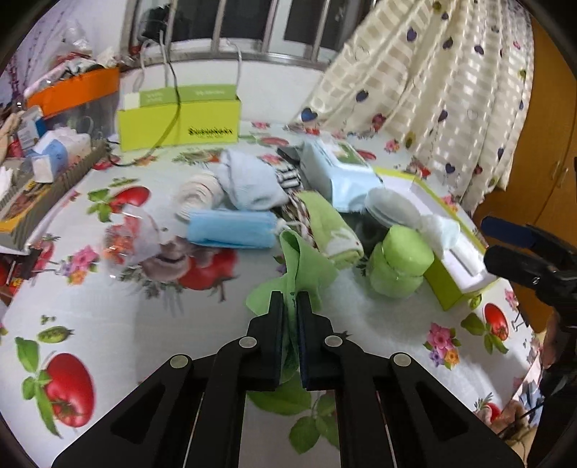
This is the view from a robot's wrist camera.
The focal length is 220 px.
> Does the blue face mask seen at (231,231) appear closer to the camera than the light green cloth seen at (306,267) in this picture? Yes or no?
No
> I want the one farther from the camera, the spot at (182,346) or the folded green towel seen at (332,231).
The folded green towel seen at (332,231)
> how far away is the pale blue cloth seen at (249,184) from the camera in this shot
About 21cm
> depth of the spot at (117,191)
About 26cm
